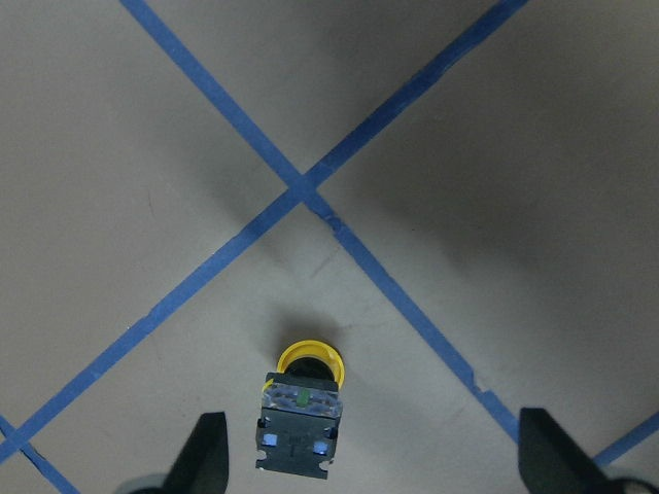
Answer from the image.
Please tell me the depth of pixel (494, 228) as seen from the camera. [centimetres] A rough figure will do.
26 centimetres.
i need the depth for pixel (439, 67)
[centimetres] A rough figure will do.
25 centimetres.
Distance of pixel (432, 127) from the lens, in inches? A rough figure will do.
10 inches.
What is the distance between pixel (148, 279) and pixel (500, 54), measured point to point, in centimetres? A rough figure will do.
23 centimetres.
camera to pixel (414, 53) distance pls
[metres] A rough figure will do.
0.25 metres.
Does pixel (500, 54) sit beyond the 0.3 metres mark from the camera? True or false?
False.
